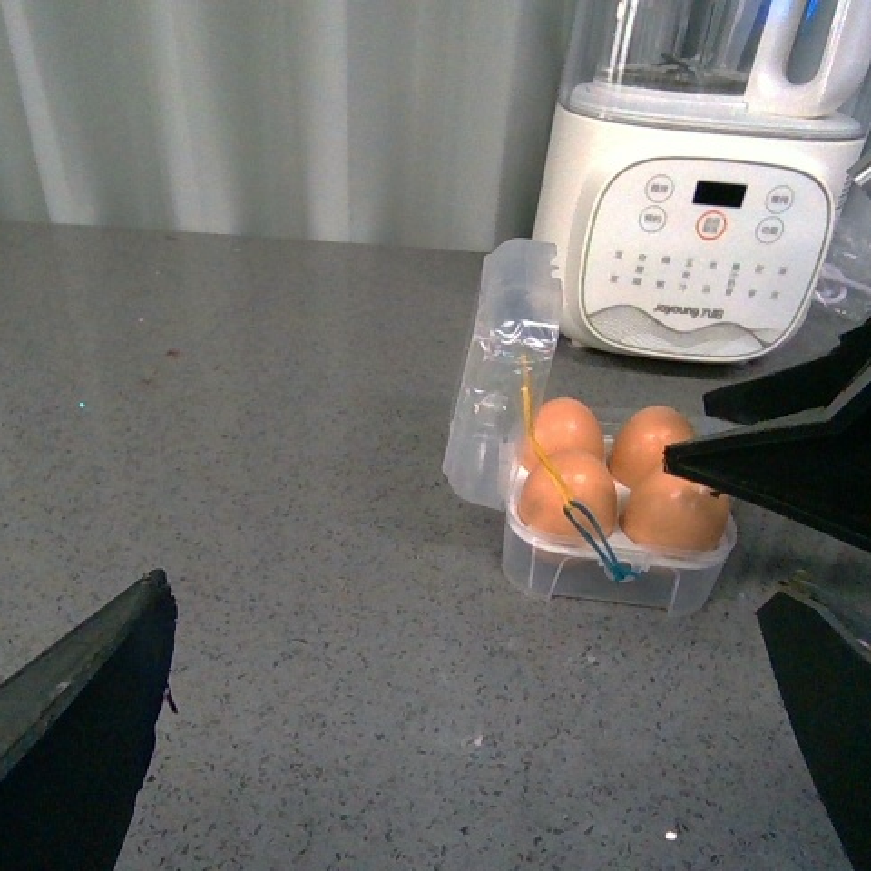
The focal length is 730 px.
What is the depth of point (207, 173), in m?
0.741
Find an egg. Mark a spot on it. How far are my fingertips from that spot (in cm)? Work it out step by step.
Where the fingertips would meet: pixel (467, 599), depth ≈ 10.2 cm
Egg: pixel (672, 512), depth ≈ 30.2 cm
Forward = object depth − fingertip depth = 30.2 − 10.2 = 20.0 cm
Right of the fingertips ≈ 10.3 cm
Down from the fingertips ≈ 0.6 cm
Total distance = √(forward² + right² + down²) = √(20.0² + 10.3² + 0.6²) = 22.5 cm
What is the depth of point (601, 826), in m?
0.239
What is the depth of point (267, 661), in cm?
28.9
